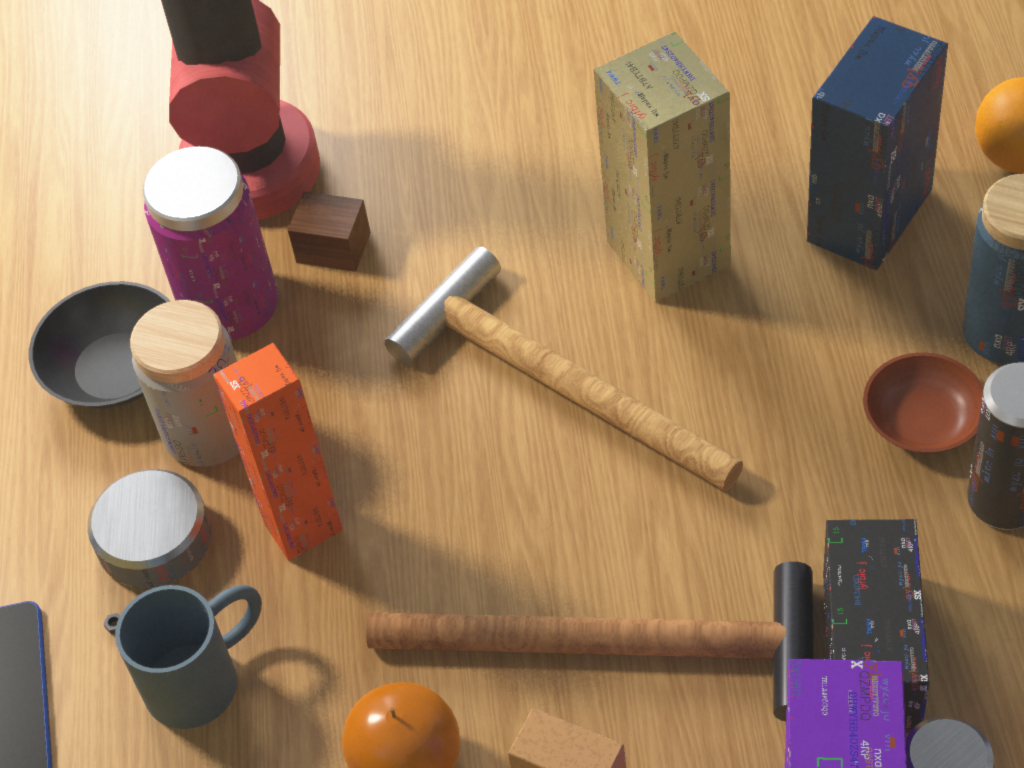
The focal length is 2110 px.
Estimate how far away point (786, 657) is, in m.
1.416
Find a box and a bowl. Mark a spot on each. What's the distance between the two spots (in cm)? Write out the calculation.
Box: pixel (279, 450), depth ≈ 142.7 cm
Bowl: pixel (92, 344), depth ≈ 165.4 cm
Difference in the image plane ≈ 18.8 cm
Depth difference = 165.4 - 142.7 = 22.7 cm
Total distance = √(difference in the image plane² + depth difference²) = √(18.8² + 22.7²) = 29.5 cm
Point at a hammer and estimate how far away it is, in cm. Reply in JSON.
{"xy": [550, 368], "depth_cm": 157.7}
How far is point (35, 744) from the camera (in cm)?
144.6
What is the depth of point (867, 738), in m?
1.223
